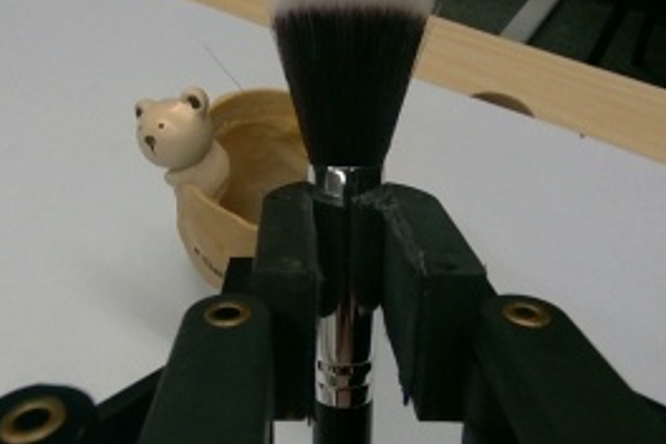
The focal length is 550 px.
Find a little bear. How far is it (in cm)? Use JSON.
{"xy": [182, 150], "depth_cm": 18.9}
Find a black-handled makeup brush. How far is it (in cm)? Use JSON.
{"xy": [331, 1], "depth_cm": 7.1}
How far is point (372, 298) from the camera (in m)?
0.084
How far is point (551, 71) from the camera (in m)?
0.376
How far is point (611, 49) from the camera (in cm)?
137.5
